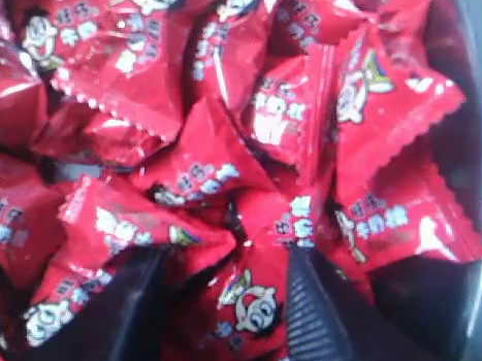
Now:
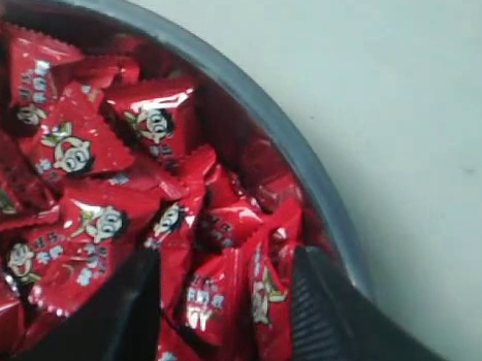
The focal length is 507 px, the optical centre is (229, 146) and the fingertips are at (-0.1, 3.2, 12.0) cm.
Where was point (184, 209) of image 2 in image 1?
out of view
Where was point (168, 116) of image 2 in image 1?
out of view
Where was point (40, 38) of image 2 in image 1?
out of view
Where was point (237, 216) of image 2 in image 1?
[331, 5]
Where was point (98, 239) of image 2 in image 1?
[148, 10]
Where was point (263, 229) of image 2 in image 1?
[365, 25]
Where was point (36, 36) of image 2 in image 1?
out of view
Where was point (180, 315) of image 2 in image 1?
[247, 122]
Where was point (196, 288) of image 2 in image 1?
[268, 94]
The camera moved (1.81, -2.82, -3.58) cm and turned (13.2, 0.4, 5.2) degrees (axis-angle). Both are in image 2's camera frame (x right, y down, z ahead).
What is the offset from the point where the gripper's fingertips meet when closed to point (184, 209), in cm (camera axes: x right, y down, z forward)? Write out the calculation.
Match in image 1: out of view, so can't triangulate
Depth ≈ 15.6 cm
Right of the camera = (x − centre x) × depth ÷ focal length = (184 − 229) × 15.6 ÷ 507 = -1.4 cm
Down from the camera = (y − centre y) × depth ÷ focal length = (209 − 146) × 15.6 ÷ 507 = 1.9 cm
From the fingertips = (right, down, depth) − fingertips = (-1.4, 1.9, 15.6) − (-0.1, 3.2, 12.0) = (-1.3, -1.3, 3.6) cm
Would closing now pinch that exact spot? no
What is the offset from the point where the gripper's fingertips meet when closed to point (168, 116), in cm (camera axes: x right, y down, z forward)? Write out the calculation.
Match in image 1: out of view, so can't triangulate
Depth ≈ 16.0 cm
Right of the camera = (x − centre x) × depth ÷ focal length = (168 − 229) × 16.0 ÷ 507 = -1.9 cm
Down from the camera = (y − centre y) × depth ÷ focal length = (116 − 146) × 16.0 ÷ 507 = -0.9 cm
From the fingertips = (right, down, depth) − fingertips = (-1.9, -0.9, 16.0) − (-0.1, 3.2, 12.0) = (-1.8, -4.1, 4.0) cm
Would closing now pinch that exact spot? no
